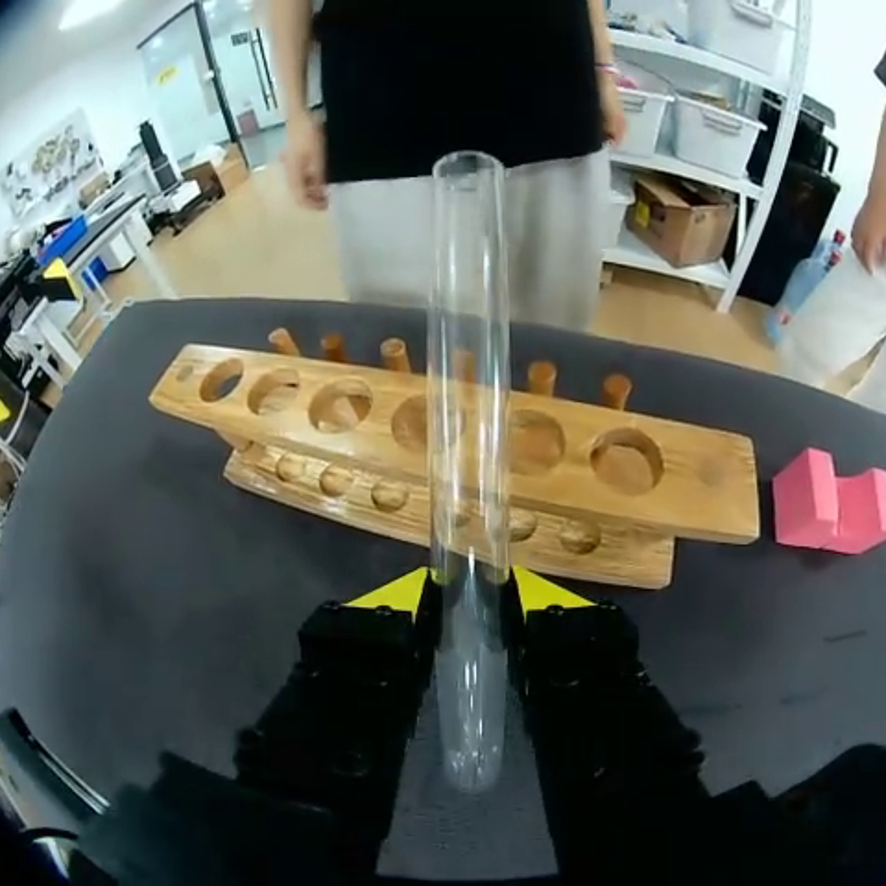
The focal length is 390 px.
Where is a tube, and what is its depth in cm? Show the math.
Pixel: (471, 299)
Endpoints: (431, 472), (508, 472)
Apparent size = 508 - 431 = 77 px
Actual size ≈ 2.0 cm
Distance = focal length * actual size / apparent size = 390 * 2.0 / 77 = 10.1 cm
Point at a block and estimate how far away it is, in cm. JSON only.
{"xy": [807, 484], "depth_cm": 14.8}
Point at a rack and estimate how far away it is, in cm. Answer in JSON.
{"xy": [630, 253], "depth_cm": 127.6}
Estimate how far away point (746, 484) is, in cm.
9.7
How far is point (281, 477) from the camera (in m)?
0.18
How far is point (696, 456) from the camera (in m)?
0.10
